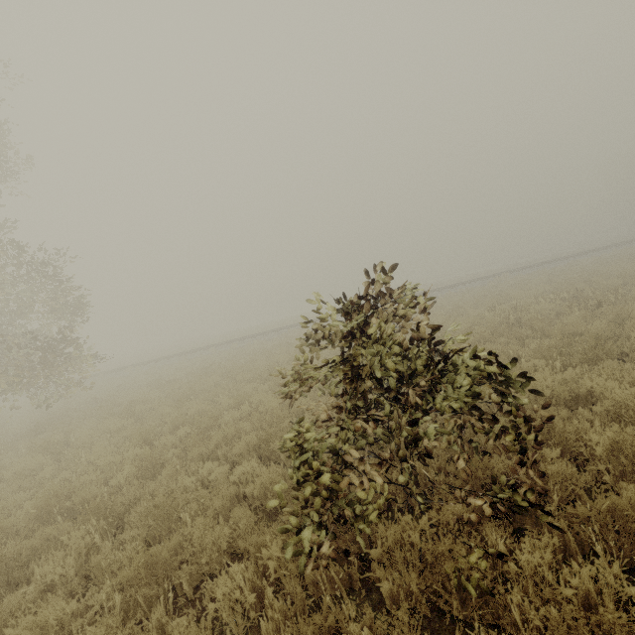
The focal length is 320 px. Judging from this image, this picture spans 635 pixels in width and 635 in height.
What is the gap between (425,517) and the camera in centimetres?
309

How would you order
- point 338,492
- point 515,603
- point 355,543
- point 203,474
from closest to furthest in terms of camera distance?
1. point 515,603
2. point 338,492
3. point 355,543
4. point 203,474

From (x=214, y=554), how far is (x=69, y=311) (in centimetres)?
1596

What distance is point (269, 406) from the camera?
834 centimetres

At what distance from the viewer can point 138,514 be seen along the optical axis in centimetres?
462

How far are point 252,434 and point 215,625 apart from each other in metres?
3.82

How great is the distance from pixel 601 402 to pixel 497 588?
3899mm

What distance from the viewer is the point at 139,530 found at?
15.1ft

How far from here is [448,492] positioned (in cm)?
357

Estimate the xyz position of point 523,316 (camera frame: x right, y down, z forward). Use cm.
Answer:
(757, -5, 1167)

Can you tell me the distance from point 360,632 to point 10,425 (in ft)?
67.0

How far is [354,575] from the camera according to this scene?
3.24 meters

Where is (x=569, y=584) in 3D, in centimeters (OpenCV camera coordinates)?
(207, 220, 261)

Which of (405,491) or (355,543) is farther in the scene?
(405,491)

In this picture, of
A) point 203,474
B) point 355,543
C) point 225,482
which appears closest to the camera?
point 355,543

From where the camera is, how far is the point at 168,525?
4.79 metres

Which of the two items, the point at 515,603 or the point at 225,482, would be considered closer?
the point at 515,603

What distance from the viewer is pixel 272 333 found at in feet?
90.8

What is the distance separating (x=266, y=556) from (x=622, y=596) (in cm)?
302

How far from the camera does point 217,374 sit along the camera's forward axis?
49.5 feet

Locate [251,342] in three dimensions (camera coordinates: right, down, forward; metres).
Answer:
(-5.53, 2.12, 26.62)

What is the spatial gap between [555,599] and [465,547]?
669 millimetres

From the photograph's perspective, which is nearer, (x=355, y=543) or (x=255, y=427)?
(x=355, y=543)
